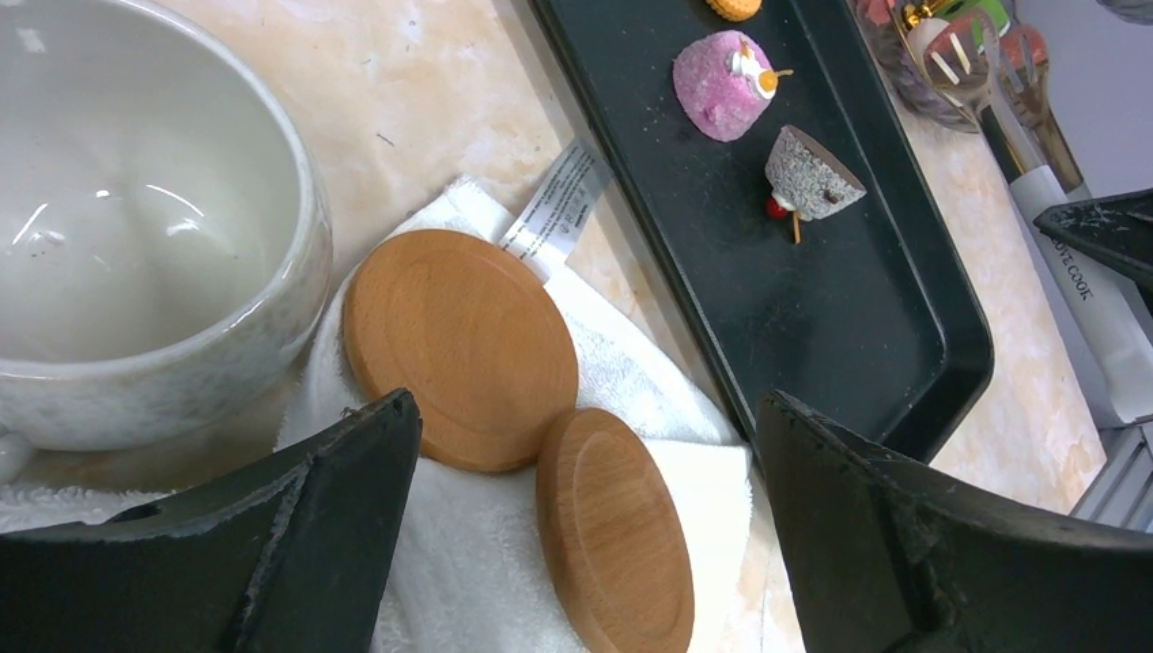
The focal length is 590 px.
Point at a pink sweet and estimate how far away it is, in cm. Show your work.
Location: (722, 102)
Edge pixels: (697, 41), (752, 124)
Size in pixels = √((752 - 697)² + (124 - 41)²) = 100 px
True size ≈ 5.2 cm
Depth = focal length × true size / size in pixels = 590 × 5.2 / 100 = 30.7 cm
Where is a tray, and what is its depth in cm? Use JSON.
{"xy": [838, 320], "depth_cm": 35.0}
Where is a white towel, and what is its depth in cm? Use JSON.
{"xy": [469, 599], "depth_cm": 14.2}
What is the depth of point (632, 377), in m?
0.253
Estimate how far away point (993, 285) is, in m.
0.464
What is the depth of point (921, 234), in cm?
39.8
